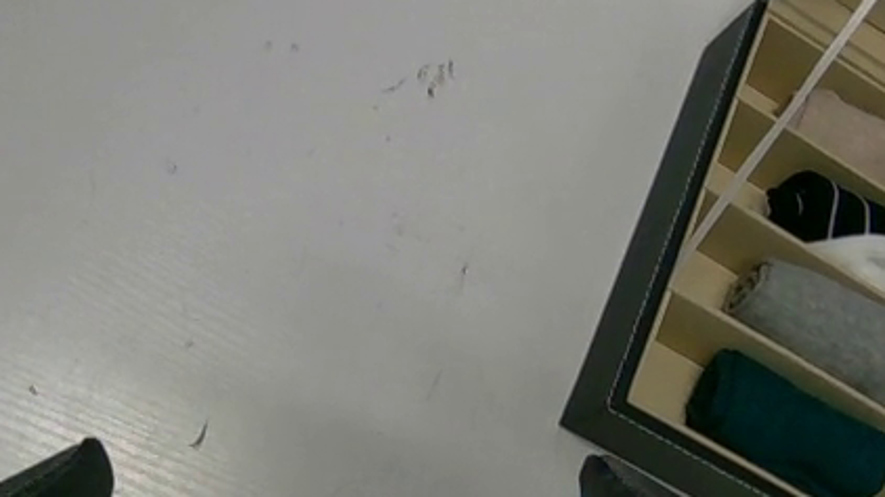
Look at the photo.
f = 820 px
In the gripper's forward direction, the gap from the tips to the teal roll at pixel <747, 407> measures 14 centimetres.
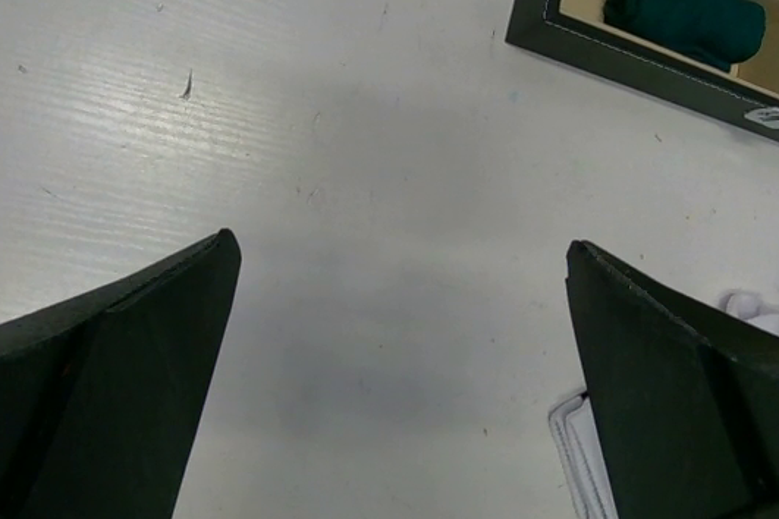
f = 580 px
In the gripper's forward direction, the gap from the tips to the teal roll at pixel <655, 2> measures 19 centimetres.
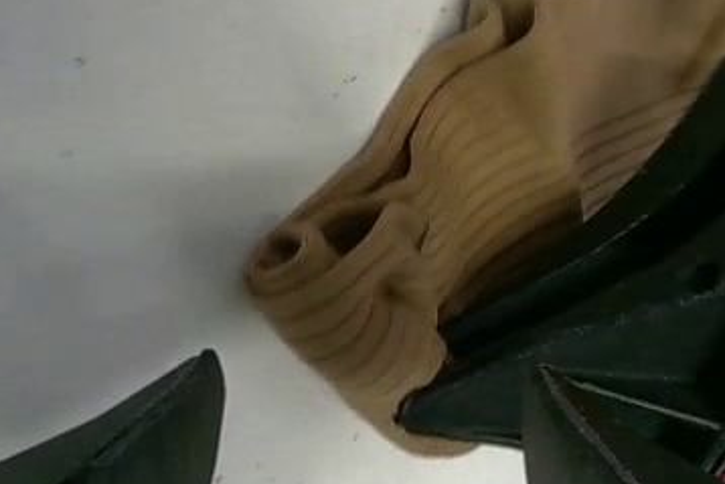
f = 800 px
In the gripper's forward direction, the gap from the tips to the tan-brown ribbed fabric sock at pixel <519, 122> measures 9 centimetres.
